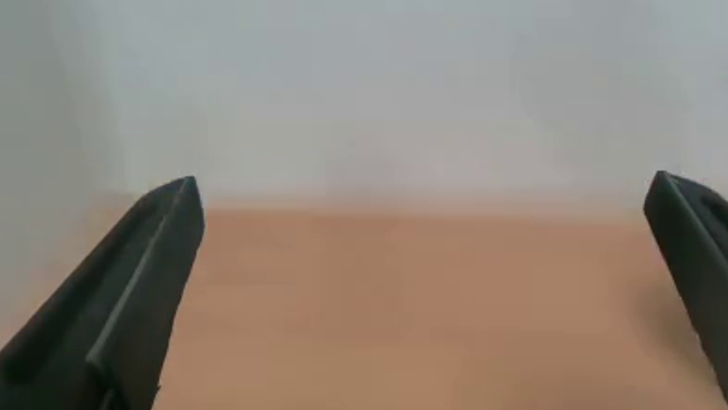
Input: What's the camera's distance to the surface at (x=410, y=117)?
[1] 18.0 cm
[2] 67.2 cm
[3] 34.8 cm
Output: [2]
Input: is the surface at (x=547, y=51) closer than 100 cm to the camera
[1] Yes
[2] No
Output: [1]
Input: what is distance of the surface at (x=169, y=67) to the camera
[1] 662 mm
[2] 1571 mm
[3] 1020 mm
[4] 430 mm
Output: [1]
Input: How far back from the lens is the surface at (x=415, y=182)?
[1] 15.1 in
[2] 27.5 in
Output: [2]
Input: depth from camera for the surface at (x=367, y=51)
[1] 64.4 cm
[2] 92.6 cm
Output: [1]
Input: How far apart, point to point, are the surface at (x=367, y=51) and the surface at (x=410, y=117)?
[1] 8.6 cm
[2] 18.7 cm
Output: [1]
